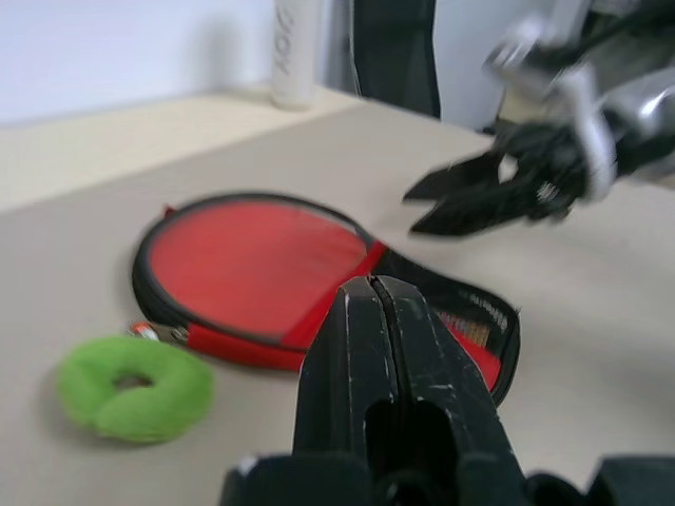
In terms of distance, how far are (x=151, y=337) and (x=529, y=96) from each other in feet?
0.871

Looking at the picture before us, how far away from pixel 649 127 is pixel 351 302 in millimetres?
248

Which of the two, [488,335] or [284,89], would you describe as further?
[284,89]

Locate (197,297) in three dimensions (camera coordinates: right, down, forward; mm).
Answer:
(-93, 28, 278)

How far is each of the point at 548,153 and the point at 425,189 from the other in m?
0.099

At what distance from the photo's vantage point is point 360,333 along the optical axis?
0.070 metres

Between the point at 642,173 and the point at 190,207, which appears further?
the point at 190,207

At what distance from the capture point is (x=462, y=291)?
0.297m

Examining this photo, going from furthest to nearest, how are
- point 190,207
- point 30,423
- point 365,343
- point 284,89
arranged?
point 284,89 > point 190,207 > point 30,423 > point 365,343

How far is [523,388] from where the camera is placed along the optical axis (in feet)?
0.934

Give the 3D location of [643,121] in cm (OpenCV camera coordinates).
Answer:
(17.4, -7.6, 23.4)

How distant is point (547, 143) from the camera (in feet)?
0.799

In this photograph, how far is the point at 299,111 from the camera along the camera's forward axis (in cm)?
70.7

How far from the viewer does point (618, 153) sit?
240mm

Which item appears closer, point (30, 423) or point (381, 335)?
point (381, 335)

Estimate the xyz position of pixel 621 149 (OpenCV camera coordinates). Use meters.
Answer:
(0.165, -0.062, 0.239)

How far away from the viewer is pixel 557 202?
0.250 meters

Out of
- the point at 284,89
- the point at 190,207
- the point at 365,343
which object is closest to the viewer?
the point at 365,343

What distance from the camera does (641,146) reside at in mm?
236

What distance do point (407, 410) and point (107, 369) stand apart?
207mm

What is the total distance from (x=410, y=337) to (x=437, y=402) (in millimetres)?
12

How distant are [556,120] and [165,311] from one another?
267 mm

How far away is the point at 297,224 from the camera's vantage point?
0.376m
